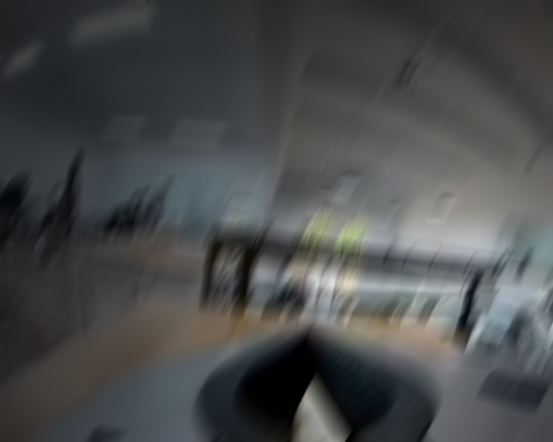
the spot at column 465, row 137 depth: 2.7 m
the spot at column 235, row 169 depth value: 5.1 m
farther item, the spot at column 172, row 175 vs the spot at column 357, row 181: the spot at column 357, row 181
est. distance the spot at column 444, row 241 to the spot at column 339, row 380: 6.6 m
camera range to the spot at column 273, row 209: 6.0 m
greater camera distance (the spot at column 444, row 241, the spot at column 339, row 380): the spot at column 444, row 241
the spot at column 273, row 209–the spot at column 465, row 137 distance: 5.2 m
